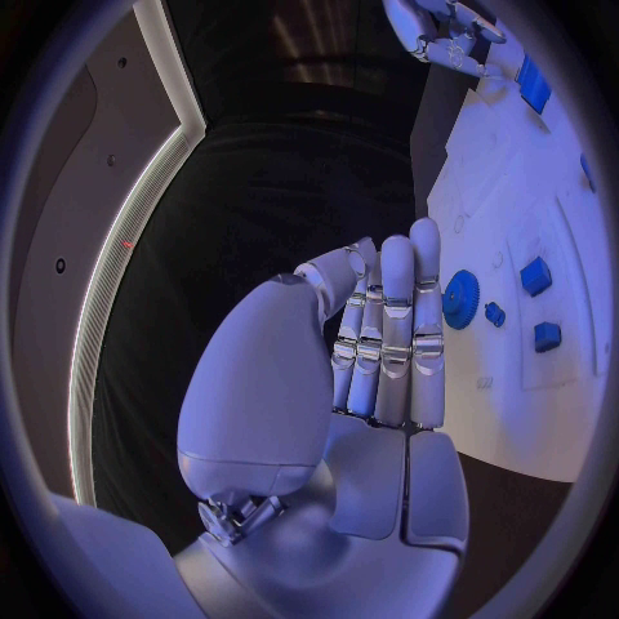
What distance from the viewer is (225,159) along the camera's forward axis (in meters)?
1.018

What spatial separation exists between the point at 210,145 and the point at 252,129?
1.356 ft

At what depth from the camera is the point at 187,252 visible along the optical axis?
0.809 metres

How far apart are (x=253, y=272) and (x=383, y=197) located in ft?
2.348

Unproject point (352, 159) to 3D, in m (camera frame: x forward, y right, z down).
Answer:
(0.882, 0.243, -0.720)

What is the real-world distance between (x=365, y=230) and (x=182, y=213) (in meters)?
1.146

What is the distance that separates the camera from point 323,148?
3.035 feet

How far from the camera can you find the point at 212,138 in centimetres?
117.6

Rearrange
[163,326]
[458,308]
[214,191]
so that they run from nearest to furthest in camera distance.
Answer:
[458,308] → [163,326] → [214,191]

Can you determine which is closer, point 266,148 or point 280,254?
point 280,254

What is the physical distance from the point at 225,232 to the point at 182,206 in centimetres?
52.1

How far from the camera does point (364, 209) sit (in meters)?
0.780

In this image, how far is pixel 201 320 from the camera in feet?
2.294

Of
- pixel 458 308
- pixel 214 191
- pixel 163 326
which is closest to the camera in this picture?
pixel 458 308

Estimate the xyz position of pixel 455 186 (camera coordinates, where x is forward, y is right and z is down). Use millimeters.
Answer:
(197, 233, -160)

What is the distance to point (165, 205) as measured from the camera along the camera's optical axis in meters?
0.978

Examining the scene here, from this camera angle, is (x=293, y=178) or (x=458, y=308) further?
(x=293, y=178)

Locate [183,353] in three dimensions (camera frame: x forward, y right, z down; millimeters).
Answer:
(667, -591, 164)

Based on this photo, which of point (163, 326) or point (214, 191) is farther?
point (214, 191)

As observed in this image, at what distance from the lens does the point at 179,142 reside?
104.8 cm

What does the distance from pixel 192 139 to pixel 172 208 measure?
78.5 centimetres

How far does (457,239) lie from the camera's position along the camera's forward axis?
0.194 m

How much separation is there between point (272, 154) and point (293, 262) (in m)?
0.714
